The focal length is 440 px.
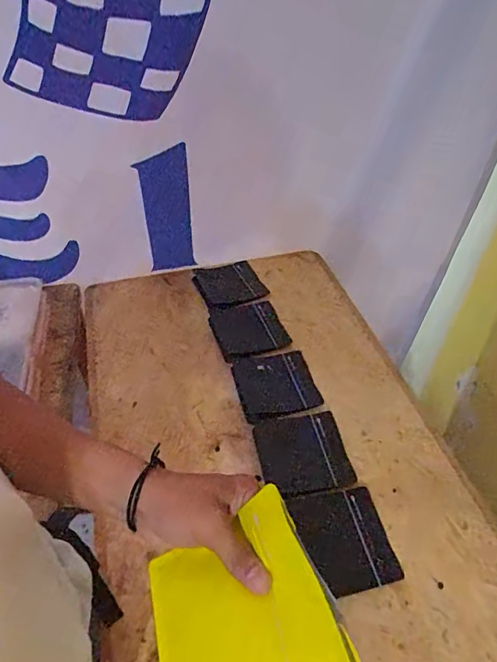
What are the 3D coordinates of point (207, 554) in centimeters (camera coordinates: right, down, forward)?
(-3.2, 17.1, 34.1)

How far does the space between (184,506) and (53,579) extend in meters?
0.106

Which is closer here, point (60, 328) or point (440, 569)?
point (440, 569)

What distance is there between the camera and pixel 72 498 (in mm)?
355

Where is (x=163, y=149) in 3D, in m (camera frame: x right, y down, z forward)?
(-0.154, -0.327, 0.803)

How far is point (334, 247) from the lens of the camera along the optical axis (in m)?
1.427

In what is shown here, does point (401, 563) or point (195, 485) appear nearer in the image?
point (195, 485)

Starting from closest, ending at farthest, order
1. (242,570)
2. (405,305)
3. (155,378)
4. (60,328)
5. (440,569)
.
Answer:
(242,570) → (440,569) → (155,378) → (60,328) → (405,305)

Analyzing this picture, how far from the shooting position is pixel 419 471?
2.372 ft

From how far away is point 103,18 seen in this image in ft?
2.117

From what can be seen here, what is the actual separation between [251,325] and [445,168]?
572 millimetres

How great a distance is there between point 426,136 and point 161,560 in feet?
2.983

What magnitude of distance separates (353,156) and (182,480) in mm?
939

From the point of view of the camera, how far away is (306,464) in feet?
2.370

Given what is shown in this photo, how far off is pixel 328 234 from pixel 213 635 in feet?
4.076

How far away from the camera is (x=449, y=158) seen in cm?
97.2

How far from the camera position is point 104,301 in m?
1.002

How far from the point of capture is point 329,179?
117.5cm

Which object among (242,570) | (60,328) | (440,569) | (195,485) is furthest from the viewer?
(60,328)

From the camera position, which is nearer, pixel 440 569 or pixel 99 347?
pixel 440 569

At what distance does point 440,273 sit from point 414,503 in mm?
826

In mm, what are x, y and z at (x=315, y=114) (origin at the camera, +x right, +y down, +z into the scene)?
(128, -413, 847)

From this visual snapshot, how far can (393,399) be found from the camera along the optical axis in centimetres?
82.7
